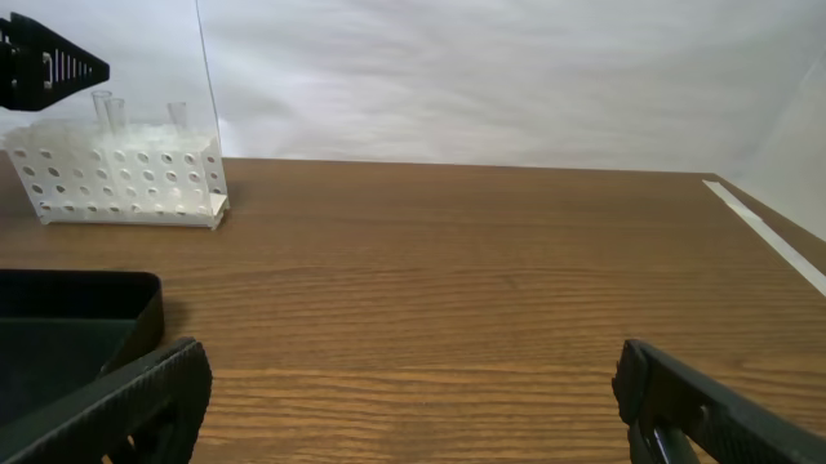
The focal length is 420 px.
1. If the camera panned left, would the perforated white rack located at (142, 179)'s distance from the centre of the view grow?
no
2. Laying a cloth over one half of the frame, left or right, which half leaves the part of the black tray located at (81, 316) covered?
left
